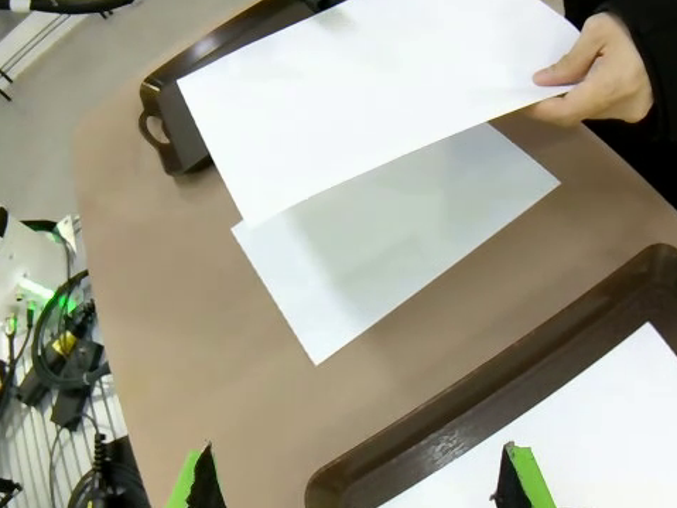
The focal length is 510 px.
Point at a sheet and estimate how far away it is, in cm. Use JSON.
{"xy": [342, 258], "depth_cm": 51.6}
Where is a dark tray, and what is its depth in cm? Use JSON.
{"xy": [659, 289], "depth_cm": 39.6}
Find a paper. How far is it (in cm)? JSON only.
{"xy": [633, 449], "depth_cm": 35.5}
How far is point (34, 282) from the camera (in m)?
0.777
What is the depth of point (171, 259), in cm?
59.2
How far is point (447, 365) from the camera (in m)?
0.438
